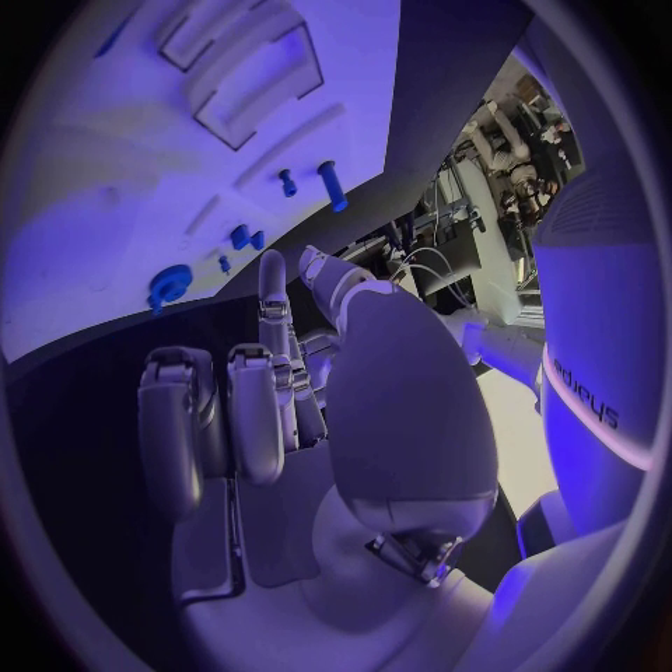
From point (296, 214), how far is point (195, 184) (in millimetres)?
163

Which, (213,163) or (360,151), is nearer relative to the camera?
(213,163)

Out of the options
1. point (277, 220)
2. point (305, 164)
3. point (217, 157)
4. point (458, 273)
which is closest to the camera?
point (217, 157)

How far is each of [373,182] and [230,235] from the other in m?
0.240

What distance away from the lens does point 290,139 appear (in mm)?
123

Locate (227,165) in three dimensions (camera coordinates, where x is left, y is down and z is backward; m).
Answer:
(0.084, -0.110, -0.116)

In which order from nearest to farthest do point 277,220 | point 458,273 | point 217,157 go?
point 217,157, point 277,220, point 458,273

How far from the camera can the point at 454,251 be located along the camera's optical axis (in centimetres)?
120.4

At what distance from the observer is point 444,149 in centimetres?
23.8

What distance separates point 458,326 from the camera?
17.62 inches

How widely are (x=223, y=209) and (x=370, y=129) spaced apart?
0.545ft

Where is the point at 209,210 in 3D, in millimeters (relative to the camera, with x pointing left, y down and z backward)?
(118, -97, -146)

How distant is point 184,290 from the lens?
21.0cm

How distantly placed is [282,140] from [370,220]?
0.416 meters

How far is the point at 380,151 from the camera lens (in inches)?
7.79

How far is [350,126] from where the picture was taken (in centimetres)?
13.7

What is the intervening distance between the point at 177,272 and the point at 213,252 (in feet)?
0.175

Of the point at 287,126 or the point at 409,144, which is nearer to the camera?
the point at 287,126

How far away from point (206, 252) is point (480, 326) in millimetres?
599

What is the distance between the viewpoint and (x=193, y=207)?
13.1 cm

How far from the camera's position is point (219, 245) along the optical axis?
0.208 m

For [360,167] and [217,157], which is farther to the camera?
[360,167]

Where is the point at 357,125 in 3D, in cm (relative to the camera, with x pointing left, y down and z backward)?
(-2.6, -16.3, -13.9)
